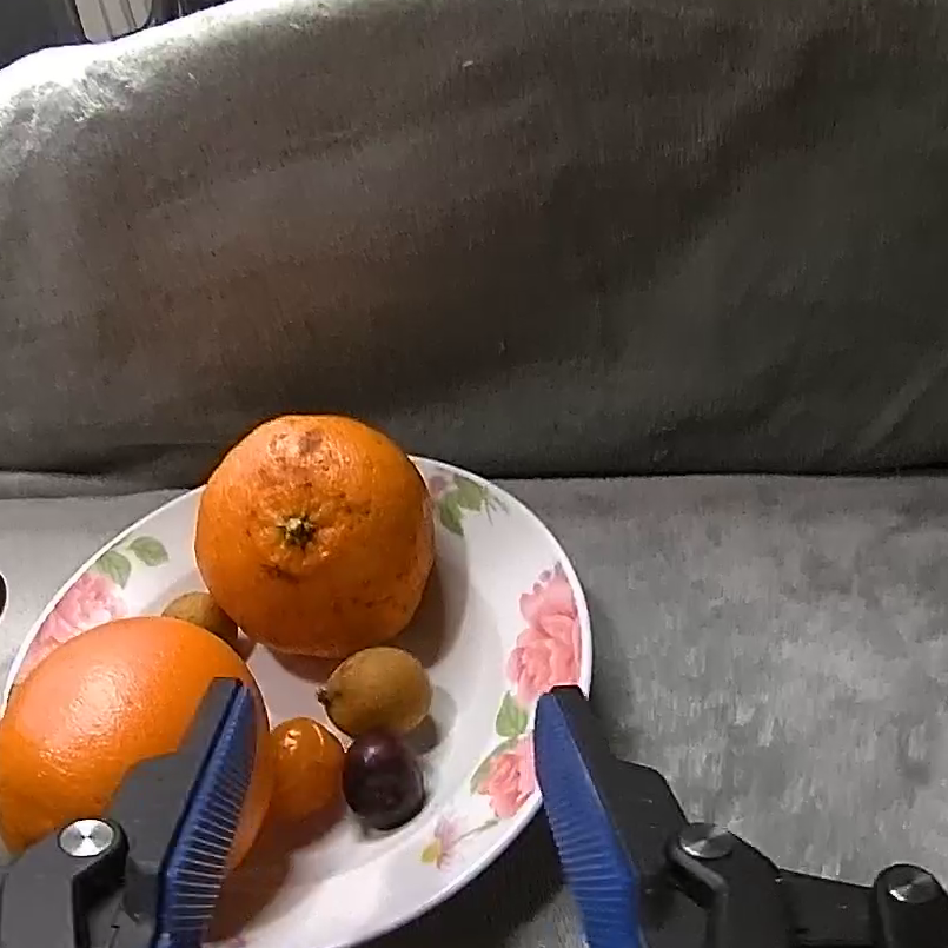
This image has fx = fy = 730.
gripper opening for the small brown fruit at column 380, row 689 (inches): 1.2
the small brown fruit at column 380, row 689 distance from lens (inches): 7.3
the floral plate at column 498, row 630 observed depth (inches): 8.0
